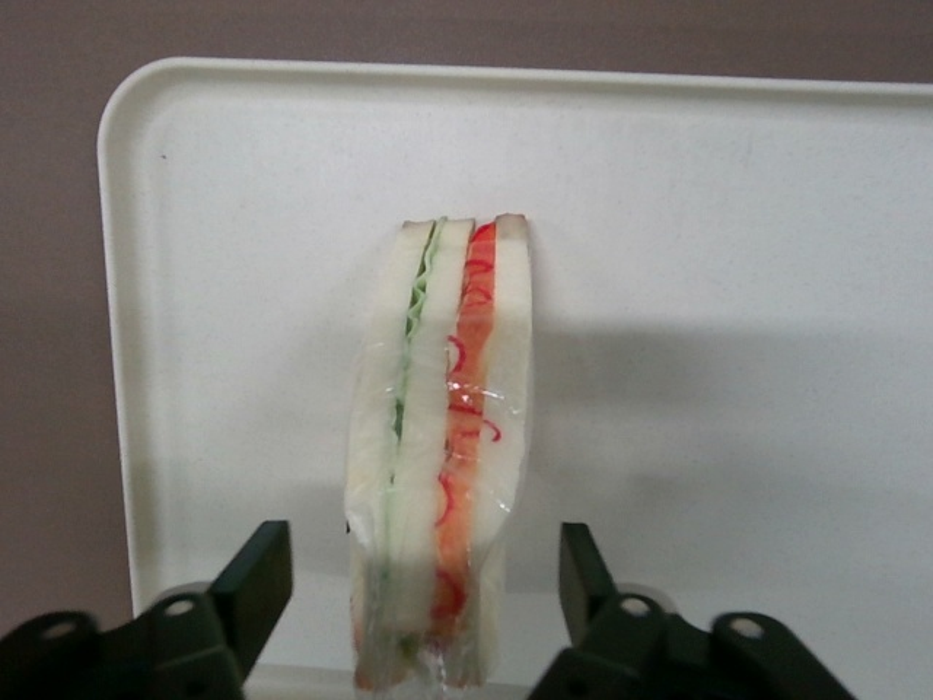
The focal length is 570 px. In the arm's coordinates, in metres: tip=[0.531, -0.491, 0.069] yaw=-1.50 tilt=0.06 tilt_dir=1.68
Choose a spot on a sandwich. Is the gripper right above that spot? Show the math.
Sandwich: at (445, 452)
Going straight down, the gripper lands at: (428, 538)
Error right in the image ≈ 0.007 m
Error up in the image ≈ 0.031 m
Image right, in the arm's axes = (cos(yaw), sin(yaw)) = (cos(-1.50), sin(-1.50)) = (0.071, -0.997)
Image up, in the arm's axes = (-sin(yaw), cos(yaw)) = (0.997, 0.071)
Move = error right × image right + error up × image up = 0.007 × (0.071, -0.997) + 0.031 × (0.997, 0.071) = (0.031, -0.005) m
Goal = tip + move = (0.531, -0.491) + (0.031, -0.005) = (0.562, -0.496) m
Length of the move = √(0.031² + (-0.005)²) = 0.031 m
Lined up (within 0.02 m)? 0.031 ≥ 0.02, so no
